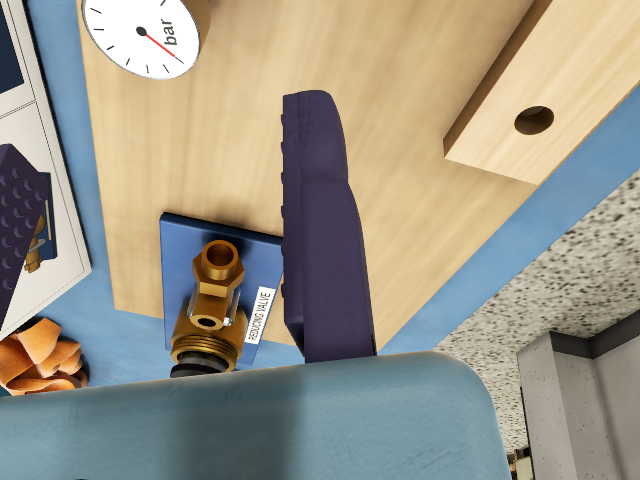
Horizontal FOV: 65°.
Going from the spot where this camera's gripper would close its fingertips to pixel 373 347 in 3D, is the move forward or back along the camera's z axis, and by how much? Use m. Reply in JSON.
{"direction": "back", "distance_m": 0.041}

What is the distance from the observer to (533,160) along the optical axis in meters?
0.28

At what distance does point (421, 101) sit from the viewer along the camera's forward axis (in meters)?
0.27

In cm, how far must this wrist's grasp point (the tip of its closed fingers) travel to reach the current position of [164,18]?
11.5

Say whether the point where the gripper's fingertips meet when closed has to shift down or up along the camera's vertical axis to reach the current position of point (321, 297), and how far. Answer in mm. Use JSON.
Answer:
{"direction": "down", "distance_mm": 36}

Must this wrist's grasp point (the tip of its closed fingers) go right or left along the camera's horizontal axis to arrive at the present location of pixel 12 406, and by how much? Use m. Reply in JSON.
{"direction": "left", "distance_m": 0.032}

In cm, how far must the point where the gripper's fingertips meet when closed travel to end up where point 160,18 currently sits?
11.6

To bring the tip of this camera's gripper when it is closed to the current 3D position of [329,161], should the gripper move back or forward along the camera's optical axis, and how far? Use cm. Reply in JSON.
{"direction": "back", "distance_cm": 1.9}

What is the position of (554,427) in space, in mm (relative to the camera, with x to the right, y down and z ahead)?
(960, 768, 2041)

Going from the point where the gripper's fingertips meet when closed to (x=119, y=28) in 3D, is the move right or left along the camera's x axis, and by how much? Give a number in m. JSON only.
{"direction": "left", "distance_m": 0.074}

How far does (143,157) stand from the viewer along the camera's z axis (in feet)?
1.07

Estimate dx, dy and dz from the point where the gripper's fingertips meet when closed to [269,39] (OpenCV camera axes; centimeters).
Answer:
(-1.8, -7.3, 13.4)

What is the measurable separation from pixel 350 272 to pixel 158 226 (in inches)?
13.21

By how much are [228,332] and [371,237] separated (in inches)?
6.12

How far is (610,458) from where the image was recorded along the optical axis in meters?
1.94

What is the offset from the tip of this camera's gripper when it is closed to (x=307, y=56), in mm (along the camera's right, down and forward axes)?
(1, -67, 140)

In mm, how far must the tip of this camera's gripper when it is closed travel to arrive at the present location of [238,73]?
168

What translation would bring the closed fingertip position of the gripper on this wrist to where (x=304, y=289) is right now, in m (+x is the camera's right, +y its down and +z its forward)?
(0.005, 0.035, -0.036)

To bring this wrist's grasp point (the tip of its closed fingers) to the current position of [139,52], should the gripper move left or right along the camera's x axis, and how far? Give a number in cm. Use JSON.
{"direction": "left", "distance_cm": 6.9}

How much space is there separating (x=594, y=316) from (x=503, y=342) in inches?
16.59
